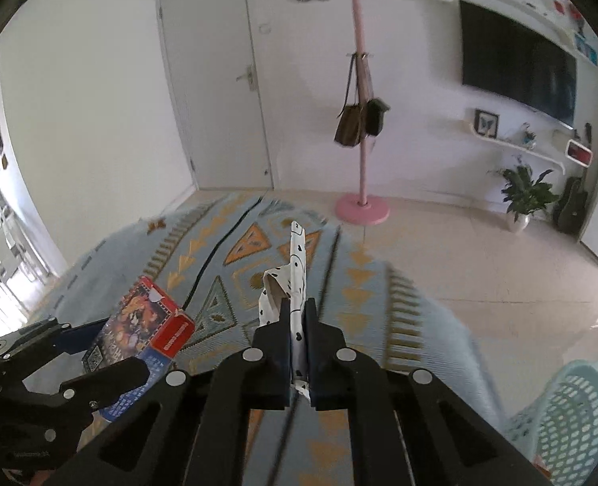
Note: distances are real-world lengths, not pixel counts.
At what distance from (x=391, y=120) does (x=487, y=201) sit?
954 mm

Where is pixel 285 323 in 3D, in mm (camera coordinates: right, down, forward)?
(-6, 32, 96)

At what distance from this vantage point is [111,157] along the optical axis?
47.12 inches

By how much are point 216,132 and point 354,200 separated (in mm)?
1186

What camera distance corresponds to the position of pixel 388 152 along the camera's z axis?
1477 millimetres

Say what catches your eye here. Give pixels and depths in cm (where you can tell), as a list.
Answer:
- door (215, 88): 147.4 cm
- turquoise mesh basket (571, 412)
- pink coat stand (361, 204): 157.2 cm
- potted plant (525, 196)

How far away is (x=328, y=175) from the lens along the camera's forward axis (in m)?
1.723

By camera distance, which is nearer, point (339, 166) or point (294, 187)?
point (339, 166)

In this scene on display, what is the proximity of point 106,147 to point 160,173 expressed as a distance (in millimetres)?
565

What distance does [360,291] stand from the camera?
0.656ft

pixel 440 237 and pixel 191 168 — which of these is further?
pixel 191 168

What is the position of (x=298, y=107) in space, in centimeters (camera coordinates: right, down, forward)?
(-0.5, -89.8, 145.1)

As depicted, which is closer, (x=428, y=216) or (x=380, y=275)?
(x=380, y=275)

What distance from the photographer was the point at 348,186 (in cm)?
173.1

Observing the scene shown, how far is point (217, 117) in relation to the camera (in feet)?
5.349

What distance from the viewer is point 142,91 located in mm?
1278

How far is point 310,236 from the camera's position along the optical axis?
263 mm

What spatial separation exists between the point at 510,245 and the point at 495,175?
51.4 cm
